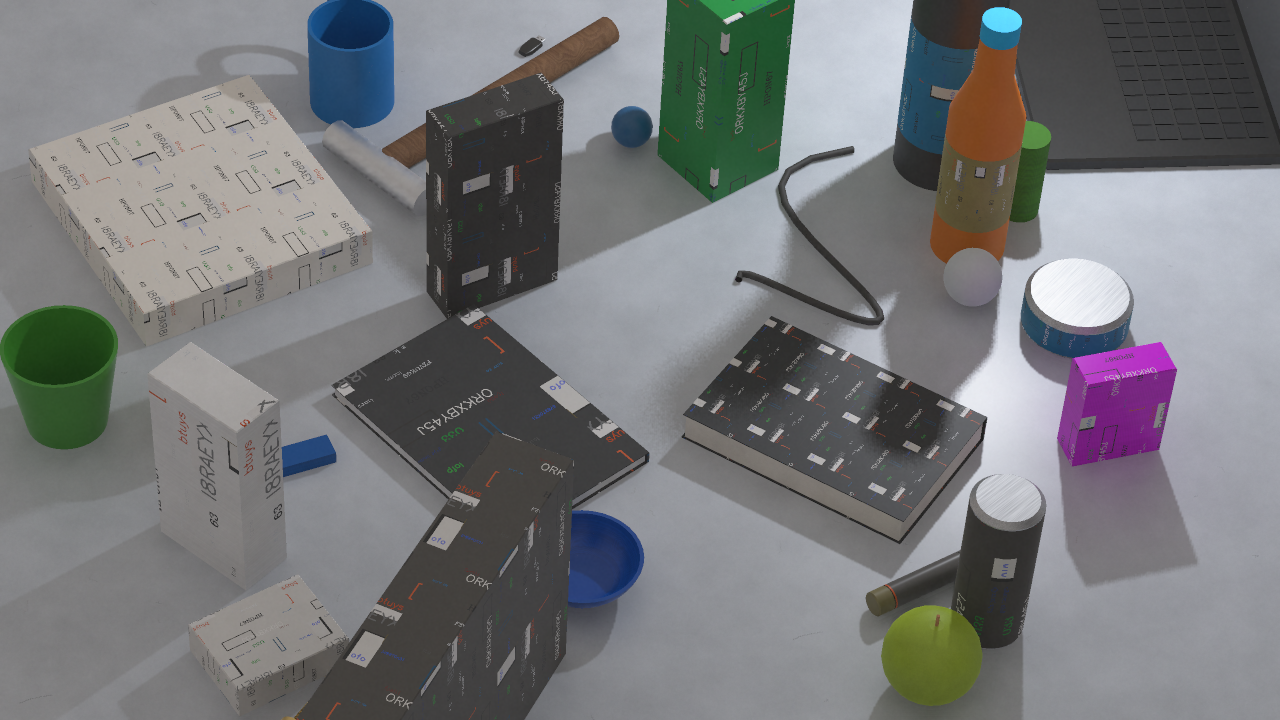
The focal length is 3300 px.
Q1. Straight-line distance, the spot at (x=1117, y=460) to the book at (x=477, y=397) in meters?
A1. approximately 0.48 m

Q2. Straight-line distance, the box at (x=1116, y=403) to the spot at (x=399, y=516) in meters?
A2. approximately 0.54 m

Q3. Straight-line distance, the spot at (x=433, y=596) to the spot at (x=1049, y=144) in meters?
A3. approximately 0.77 m

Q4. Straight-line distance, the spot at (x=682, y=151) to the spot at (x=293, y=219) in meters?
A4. approximately 0.32 m

